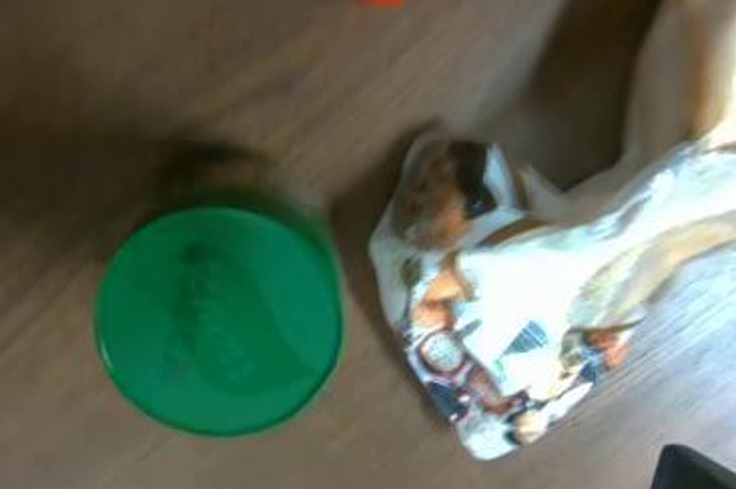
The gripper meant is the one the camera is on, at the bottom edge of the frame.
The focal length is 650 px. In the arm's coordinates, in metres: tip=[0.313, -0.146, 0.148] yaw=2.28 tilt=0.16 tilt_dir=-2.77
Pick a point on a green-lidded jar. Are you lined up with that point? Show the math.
Green-lidded jar: at (217, 303)
Where the gripper would land: (302, 296)
Error right in the image ≈ -0.022 m
Error up in the image ≈ -0.002 m
Image right, in the arm's axes = (cos(yaw), sin(yaw)) = (cos(2.28), sin(2.28)) = (-0.651, 0.759)
Image up, in the arm's axes = (-sin(yaw), cos(yaw)) = (-0.759, -0.651)
Move = error right * image right + error up * image up = -0.022 * (-0.651, 0.759) + (-0.002) * (-0.759, -0.651) = (0.016, -0.015) m
Goal = tip + move = (0.313, -0.146) + (0.016, -0.015) = (0.329, -0.161) m
Distance to move = sqrt(0.016^2 + (-0.015)^2) = 0.022 m
Lined up (within 0.02 m)? 0.022 >= 0.02, so no
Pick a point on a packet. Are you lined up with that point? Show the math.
Packet: at (526, 267)
Where the gripper would land: (302, 296)
Error right in the image ≈ 0.075 m
Error up in the image ≈ -0.008 m (measured parallel to the ground, though from here the point appears above the landing spot)
Image right, in the arm's axes = (cos(yaw), sin(yaw)) = (cos(2.28), sin(2.28)) = (-0.651, 0.759)
Image up, in the arm's axes = (-sin(yaw), cos(yaw)) = (-0.759, -0.651)
Move = error right * image right + error up * image up = 0.075 * (-0.651, 0.759) + (-0.008) * (-0.759, -0.651) = (-0.043, 0.062) m
Goal = tip + move = (0.313, -0.146) + (-0.043, 0.062) = (0.270, -0.084) m
Distance to move = sqrt((-0.043)^2 + 0.062^2) = 0.075 m
Lined up (within 0.02 m)? 0.075 >= 0.02, so no
